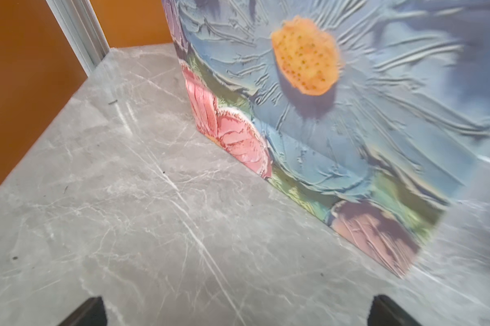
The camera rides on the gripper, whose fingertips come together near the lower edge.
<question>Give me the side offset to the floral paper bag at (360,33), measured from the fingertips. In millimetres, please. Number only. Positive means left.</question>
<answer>-44</answer>
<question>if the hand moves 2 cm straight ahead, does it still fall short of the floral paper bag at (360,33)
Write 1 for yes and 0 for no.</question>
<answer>1</answer>
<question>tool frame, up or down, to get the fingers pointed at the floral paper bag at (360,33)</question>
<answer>up</answer>
